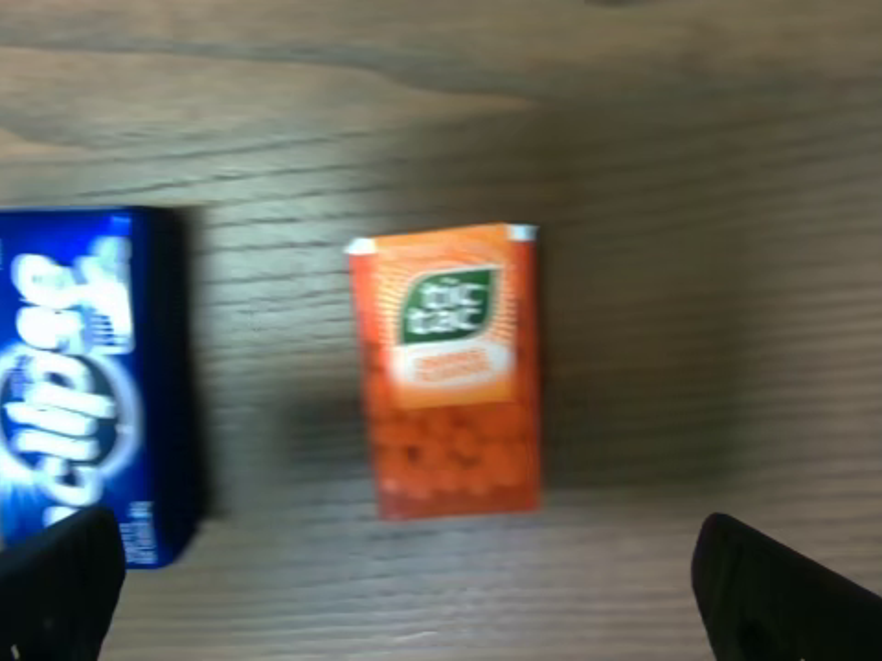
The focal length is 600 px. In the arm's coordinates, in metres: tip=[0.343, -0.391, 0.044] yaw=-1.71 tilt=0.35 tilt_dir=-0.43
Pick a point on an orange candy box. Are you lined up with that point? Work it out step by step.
Orange candy box: at (449, 395)
Spot straight below the gripper: (389, 471)
Offset right in the picture ≈ 0.013 m
Offset up in the picture ≈ 0.018 m
Picture right, in the arm's axes = (cos(yaw), sin(yaw)) = (cos(-1.71), sin(-1.71)) = (-0.139, -0.990)
Picture up, in the arm's axes = (-sin(yaw), cos(yaw)) = (0.990, -0.139)
Move = offset right × picture right + offset up × picture up = 0.013 × (-0.139, -0.990) + 0.018 × (0.990, -0.139) = (0.016, -0.015) m
Target = tip + move = (0.343, -0.391) + (0.016, -0.015) = (0.359, -0.406) m
Distance to move = √(0.016² + (-0.015)²) = 0.022 m
Lined up (within 0.02 m)? 0.022 ≥ 0.02, so no
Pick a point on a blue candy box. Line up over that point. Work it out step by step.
Blue candy box: at (78, 404)
Spot straight below the gripper: (389, 471)
Offset right in the picture ≈ -0.063 m
Offset up in the picture ≈ 0.017 m
Picture right, in the arm's axes = (cos(yaw), sin(yaw)) = (cos(-1.71), sin(-1.71)) = (-0.139, -0.990)
Picture up, in the arm's axes = (-sin(yaw), cos(yaw)) = (0.990, -0.139)
Move = offset right × picture right + offset up × picture up = -0.063 × (-0.139, -0.990) + 0.017 × (0.990, -0.139) = (0.026, 0.060) m
Target = tip + move = (0.343, -0.391) + (0.026, 0.060) = (0.369, -0.331) m
Distance to move = √(0.026² + 0.060²) = 0.065 m
Lined up before moving (within 0.02 m)? 0.065 ≥ 0.02, so no
